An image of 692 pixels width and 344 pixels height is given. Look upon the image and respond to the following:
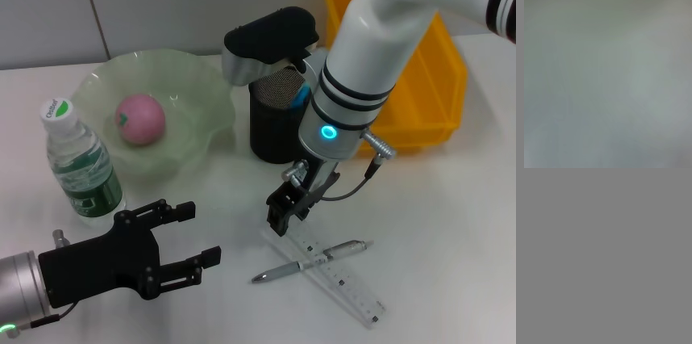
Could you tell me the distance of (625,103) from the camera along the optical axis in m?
0.223

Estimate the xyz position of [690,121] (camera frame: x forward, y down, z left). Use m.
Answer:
(0.218, 0.021, -0.046)

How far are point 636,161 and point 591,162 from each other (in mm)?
25

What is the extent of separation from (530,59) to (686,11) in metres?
0.096

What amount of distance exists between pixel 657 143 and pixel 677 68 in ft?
0.145

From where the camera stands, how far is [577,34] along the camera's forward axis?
23.1 centimetres

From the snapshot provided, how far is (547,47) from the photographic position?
232 mm

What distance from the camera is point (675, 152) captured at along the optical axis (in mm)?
216

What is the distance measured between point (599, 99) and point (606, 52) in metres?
0.028

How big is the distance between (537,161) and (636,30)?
0.315 ft

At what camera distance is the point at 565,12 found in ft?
0.767

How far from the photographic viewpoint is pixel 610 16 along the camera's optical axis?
23.1 cm

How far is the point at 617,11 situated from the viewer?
231 millimetres

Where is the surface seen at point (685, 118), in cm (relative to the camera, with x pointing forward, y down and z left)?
(21.9, 1.9, -4.3)

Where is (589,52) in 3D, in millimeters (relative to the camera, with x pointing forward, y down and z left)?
(229, -19, 11)

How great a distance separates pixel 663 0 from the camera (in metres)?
0.229

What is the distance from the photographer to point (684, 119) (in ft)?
0.717

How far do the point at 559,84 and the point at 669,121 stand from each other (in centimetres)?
6.7
